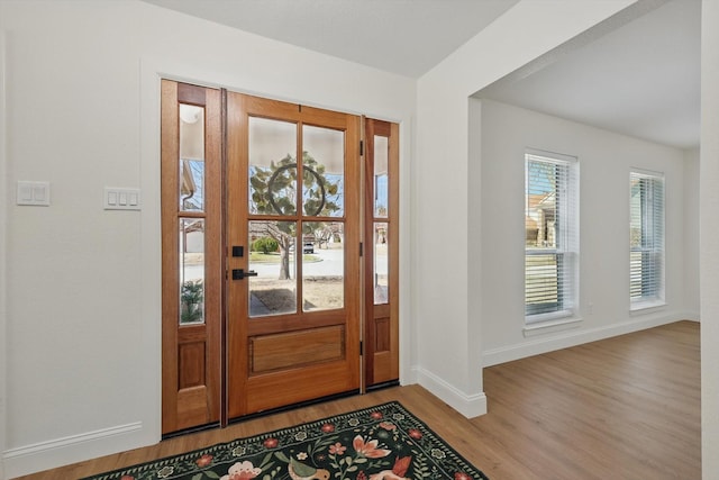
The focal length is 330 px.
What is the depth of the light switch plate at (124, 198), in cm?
186.8
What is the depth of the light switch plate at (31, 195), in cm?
170.4
